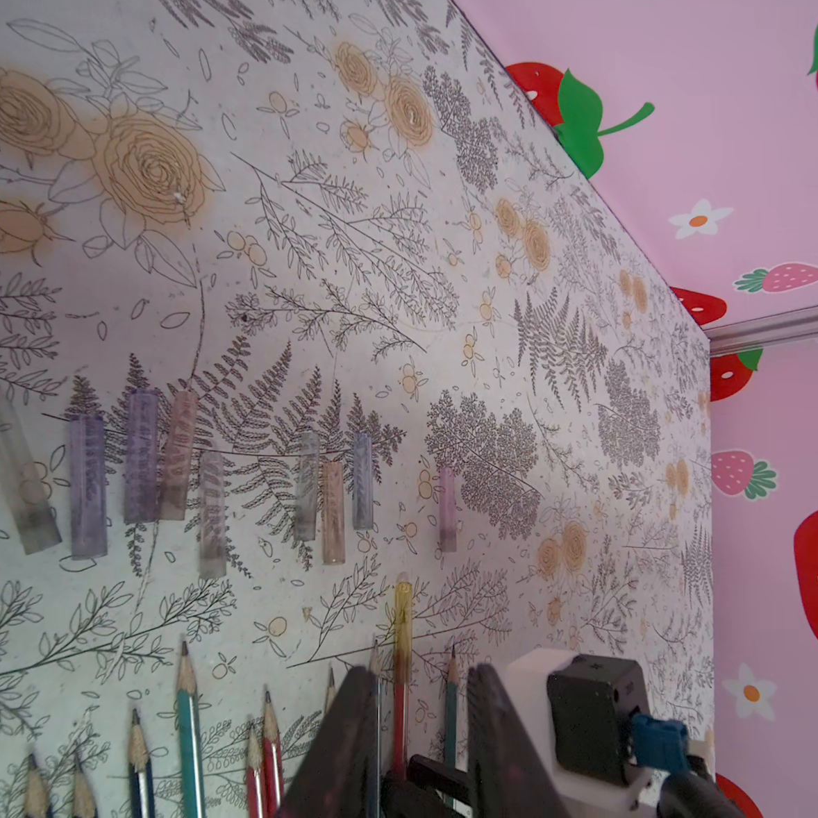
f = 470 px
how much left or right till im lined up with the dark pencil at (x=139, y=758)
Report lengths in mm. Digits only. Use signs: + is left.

101

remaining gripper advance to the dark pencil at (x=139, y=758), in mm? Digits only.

33

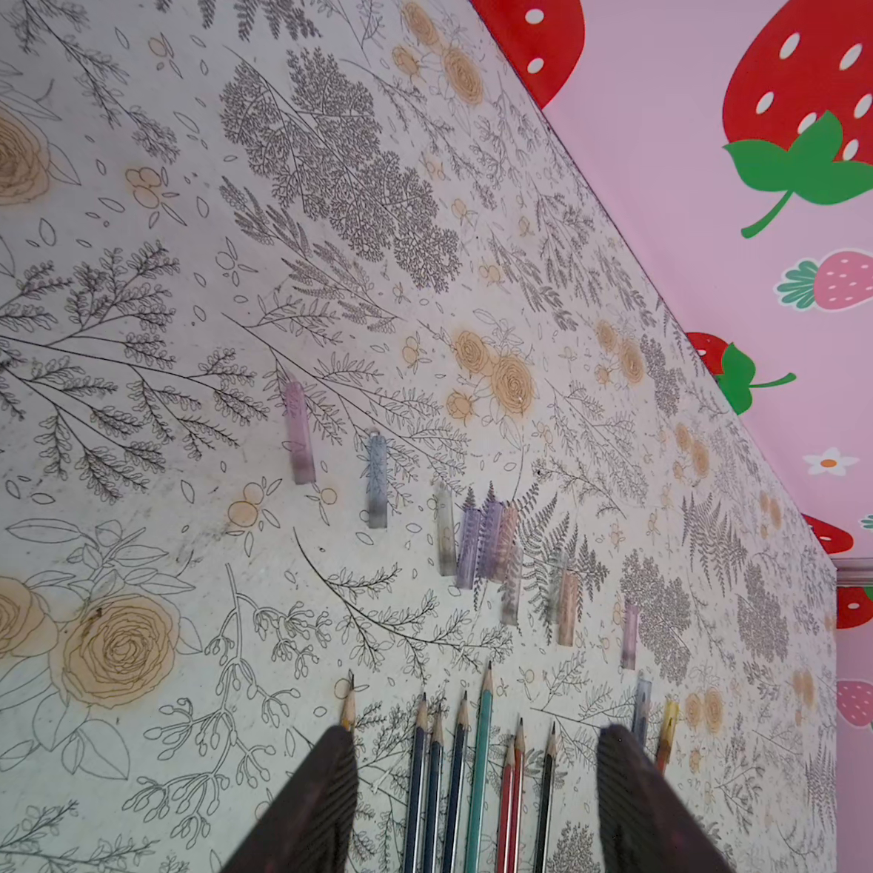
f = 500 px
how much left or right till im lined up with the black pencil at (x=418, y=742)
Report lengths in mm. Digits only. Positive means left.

33

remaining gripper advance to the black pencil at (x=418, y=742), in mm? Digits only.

108

